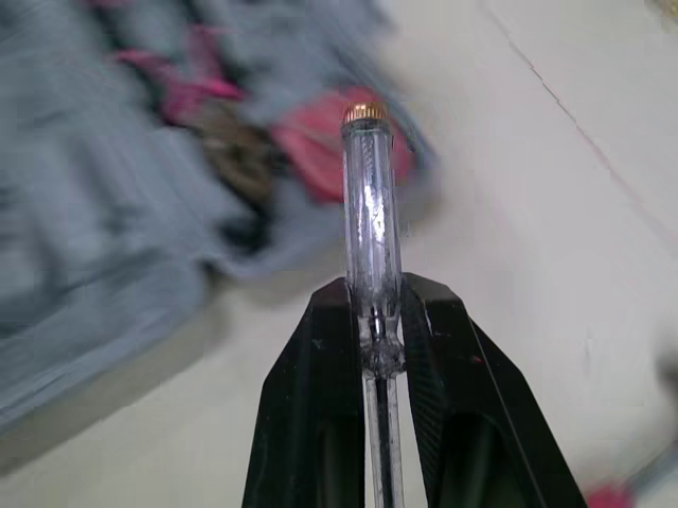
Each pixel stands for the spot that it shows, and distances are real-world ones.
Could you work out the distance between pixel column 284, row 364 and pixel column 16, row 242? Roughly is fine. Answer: Roughly 15 centimetres.
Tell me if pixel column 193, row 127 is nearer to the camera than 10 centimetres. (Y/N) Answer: N.
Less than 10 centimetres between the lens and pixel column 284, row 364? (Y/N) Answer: Y.
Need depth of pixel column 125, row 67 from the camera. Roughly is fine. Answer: Roughly 20 centimetres.
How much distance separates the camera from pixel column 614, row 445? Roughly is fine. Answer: Roughly 19 centimetres.
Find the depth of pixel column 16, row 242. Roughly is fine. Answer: Roughly 16 centimetres.
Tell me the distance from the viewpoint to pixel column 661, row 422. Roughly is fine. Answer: Roughly 19 centimetres.
